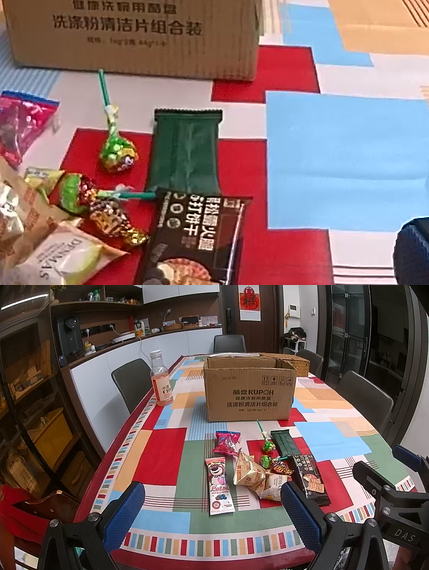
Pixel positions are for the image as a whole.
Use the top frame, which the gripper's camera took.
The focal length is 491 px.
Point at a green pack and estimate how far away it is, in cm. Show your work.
Location: (185, 148)
Edge pixels: (150, 150), (217, 152)
Size in pixels = sqrt((217 - 150)^2 + (152 - 150)^2) = 67 px
True size ≈ 4.8 cm
Depth = focal length * true size / size in pixels = 491 * 4.8 / 67 = 35.2 cm
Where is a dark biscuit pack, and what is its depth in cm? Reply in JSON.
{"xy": [187, 283], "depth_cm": 25.0}
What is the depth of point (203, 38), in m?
0.419
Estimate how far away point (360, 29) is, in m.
0.533
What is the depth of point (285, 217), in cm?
31.0
